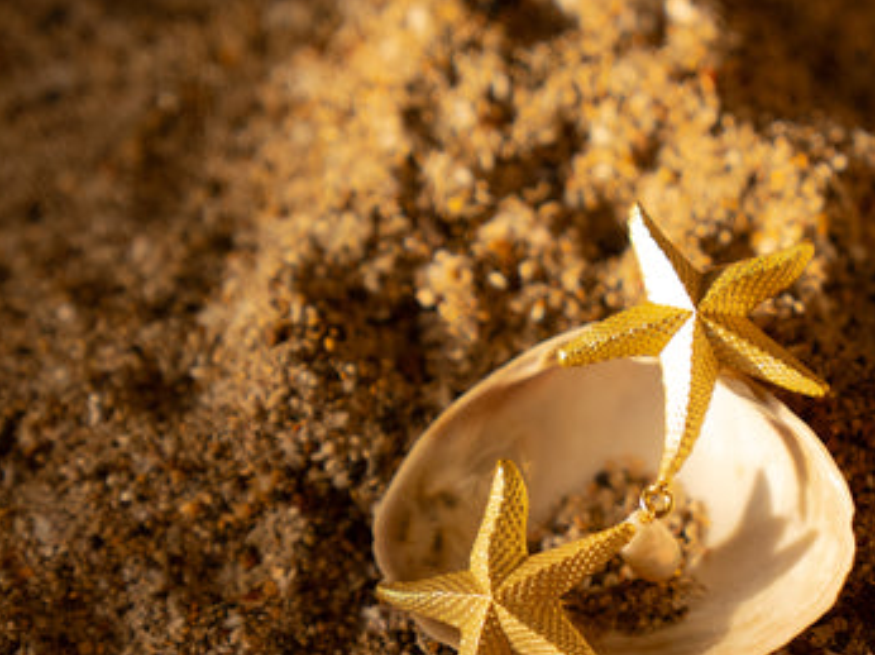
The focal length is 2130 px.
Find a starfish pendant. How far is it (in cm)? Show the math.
Position in the image: (696, 330)
Endpoints: (565, 365), (810, 259)
Apparent span = √((810 - 565)² + (365 - 259)²) = 267 px
Actual span ≈ 3.0 cm
Depth = focal length × actual span / apparent span = 2130 × 3.0 / 267 = 23.9 cm
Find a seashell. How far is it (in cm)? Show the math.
Position in the image: (623, 428)
Endpoints: (410, 448), (850, 560)
Apparent span = √((850 - 410)² + (560 - 448)²) = 454 px
Actual span ≈ 5.3 cm
Depth = focal length × actual span / apparent span = 2130 × 5.3 / 454 = 24.9 cm
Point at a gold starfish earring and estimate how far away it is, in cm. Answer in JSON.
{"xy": [663, 459], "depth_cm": 25.5}
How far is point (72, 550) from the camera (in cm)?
25.5
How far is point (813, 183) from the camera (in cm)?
26.8
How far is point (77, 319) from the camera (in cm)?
27.6
